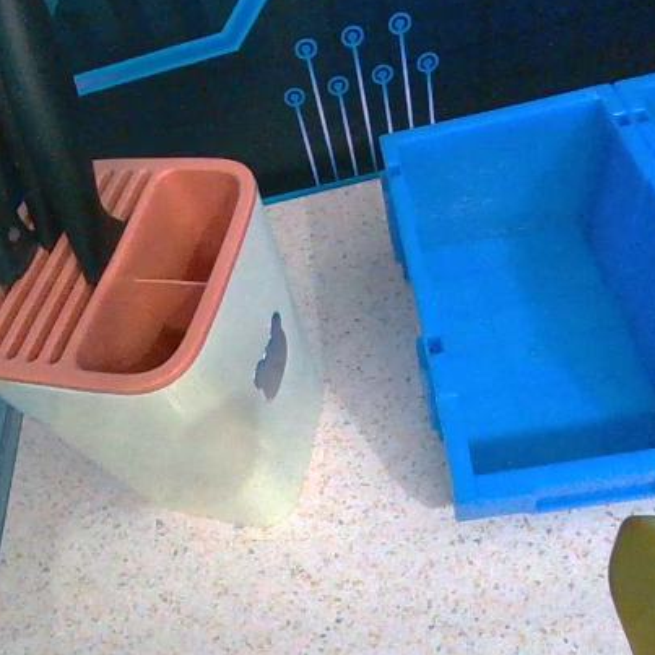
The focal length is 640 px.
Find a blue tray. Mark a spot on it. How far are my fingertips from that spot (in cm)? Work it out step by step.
Where the fingertips would meet: at (292, 549), depth ≈ 9.3 cm
Blue tray: at (603, 351), depth ≈ 41.9 cm
Forward = object depth - fingertip depth = 41.9 - 9.3 = 32.6 cm
Right of the fingertips ≈ 21.2 cm
Down from the fingertips ≈ -1.1 cm
Straight-line distance = √(forward² + right² + down²) = √(32.6² + 21.2² + (-1.1)²) = 38.9 cm
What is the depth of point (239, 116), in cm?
53.8
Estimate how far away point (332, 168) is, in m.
0.59
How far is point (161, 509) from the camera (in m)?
0.44
